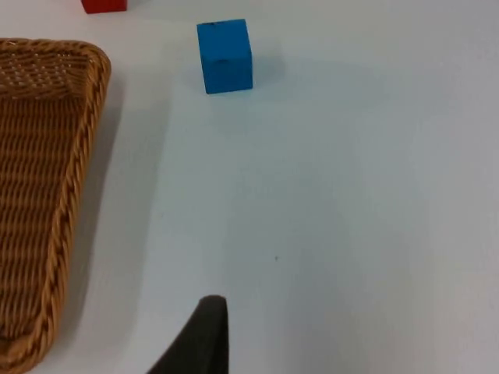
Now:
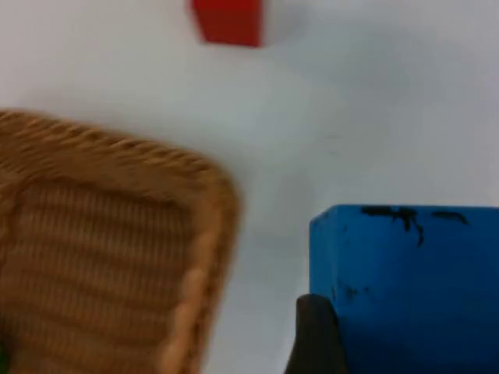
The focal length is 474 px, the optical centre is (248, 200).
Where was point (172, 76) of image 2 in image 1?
[62, 31]
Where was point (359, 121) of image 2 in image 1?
[194, 36]
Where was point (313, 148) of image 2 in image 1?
[166, 55]
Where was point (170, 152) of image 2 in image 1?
[58, 41]
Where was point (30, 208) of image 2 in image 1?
out of view
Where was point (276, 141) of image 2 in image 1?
[140, 55]
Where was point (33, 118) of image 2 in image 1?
out of view
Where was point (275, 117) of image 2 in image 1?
[137, 42]
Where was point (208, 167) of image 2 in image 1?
[84, 44]
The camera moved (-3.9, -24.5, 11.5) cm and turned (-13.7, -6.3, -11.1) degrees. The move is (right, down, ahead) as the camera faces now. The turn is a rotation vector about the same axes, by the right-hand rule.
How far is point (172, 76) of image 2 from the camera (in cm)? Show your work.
Match in image 1: (62, 31)
Lens distortion: small
Corrected for the turn = (62, 31) rotated by (13.7, 6.3, 11.1) degrees = (150, -135)
Parallax in y = -135 - 76 = -211 px
Pixels from centre = -135 - 200 = -335 px
Depth = (focal length × move down - pixels from centre × move ahead) / parallax = (474 × (-24.5) - (-335) × 11.5) / (-211) = (-11613 - (-3852.5)) / (-211) = -7760.5 / (-211) = 36.8 cm
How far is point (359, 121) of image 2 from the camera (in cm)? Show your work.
Match in image 1: (194, 36)
Lens distortion: small
Corrected for the turn = (194, 36) rotated by (13.7, 6.3, 11.1) degrees = (291, -107)
Parallax in y = -107 - 121 = -228 px
Pixels from centre = -107 - 200 = -307 px
Depth = (focal length × move down - pixels from centre × move ahead) / parallax = (474 × (-24.5) - (-307) × 11.5) / (-228) = (-11613 - (-3530.5)) / (-228) = -8082.5 / (-228) = 35.4 cm
